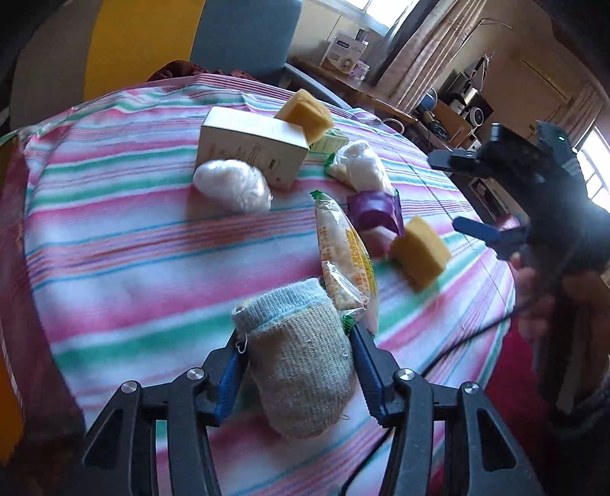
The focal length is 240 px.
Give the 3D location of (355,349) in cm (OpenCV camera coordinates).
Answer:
(2.5, 3.8, 10.1)

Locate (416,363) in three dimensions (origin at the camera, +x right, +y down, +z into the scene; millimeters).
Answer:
(98, 81, 168)

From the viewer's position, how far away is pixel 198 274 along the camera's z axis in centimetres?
14.1

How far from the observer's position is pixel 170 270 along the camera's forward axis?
134 mm

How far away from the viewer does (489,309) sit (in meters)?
0.271

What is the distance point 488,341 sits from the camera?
229mm

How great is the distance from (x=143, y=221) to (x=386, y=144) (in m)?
0.499

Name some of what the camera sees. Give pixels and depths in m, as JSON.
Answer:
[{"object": "cream box", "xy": [254, 145], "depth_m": 0.177}, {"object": "yellow sponge", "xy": [419, 254], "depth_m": 0.206}, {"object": "striped tablecloth", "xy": [134, 248], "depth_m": 0.129}, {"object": "purple wrapper", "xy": [376, 208], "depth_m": 0.207}, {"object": "white bag", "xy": [233, 185], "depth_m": 0.155}, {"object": "cracker packet", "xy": [345, 263], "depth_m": 0.134}]

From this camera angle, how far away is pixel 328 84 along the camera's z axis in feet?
2.432

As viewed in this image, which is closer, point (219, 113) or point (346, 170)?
point (219, 113)

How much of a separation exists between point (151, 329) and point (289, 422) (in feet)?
0.291

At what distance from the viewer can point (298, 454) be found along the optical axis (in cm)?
10.2

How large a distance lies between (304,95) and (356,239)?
17.7cm

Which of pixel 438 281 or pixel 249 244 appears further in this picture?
pixel 438 281

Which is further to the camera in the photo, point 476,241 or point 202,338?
point 476,241

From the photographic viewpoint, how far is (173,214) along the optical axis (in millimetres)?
156

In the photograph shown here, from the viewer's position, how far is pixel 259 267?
16.3 centimetres
